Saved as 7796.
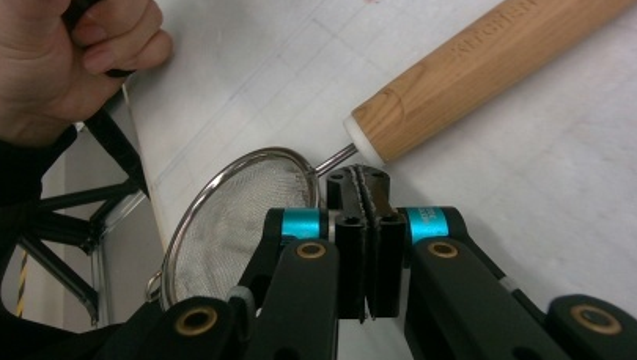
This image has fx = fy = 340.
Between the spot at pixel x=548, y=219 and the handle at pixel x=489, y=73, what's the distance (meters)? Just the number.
0.042
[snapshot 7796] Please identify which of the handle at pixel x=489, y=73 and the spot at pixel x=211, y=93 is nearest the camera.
handle at pixel x=489, y=73
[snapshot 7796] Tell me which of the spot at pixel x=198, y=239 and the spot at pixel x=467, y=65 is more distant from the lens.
spot at pixel x=198, y=239
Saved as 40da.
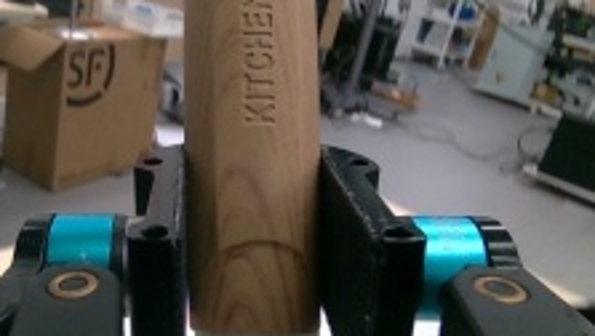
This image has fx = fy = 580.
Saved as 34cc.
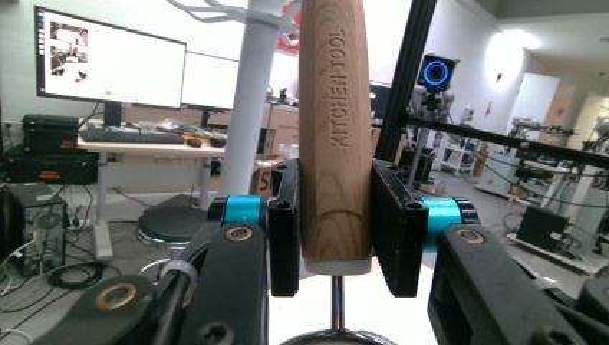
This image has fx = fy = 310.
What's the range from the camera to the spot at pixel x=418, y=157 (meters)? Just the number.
4.359
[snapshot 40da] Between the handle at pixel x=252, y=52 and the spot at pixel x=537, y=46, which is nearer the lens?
handle at pixel x=252, y=52
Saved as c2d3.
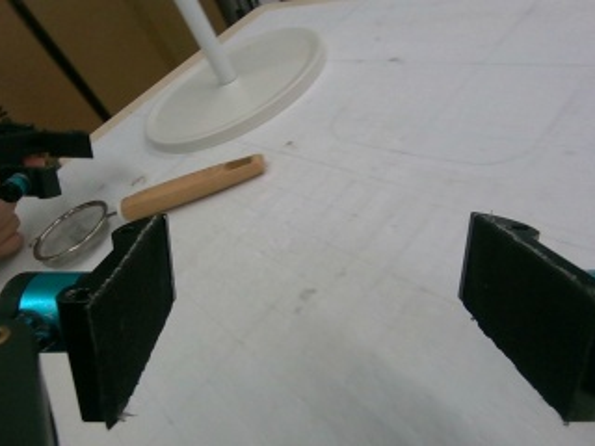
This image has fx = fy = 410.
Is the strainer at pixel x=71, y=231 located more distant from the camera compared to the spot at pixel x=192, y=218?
yes
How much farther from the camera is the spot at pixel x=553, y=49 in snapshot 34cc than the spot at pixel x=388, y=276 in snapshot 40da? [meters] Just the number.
5.221
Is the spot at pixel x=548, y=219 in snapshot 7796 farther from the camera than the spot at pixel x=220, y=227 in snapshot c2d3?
no
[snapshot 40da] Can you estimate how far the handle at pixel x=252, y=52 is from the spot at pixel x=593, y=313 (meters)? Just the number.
0.501
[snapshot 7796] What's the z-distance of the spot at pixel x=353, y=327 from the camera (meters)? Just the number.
0.101
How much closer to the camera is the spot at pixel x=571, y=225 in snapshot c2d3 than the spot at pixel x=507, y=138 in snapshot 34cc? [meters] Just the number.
1.001
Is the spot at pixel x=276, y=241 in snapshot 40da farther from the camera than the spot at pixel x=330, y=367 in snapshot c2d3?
no
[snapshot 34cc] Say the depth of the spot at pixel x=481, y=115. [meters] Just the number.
5.672
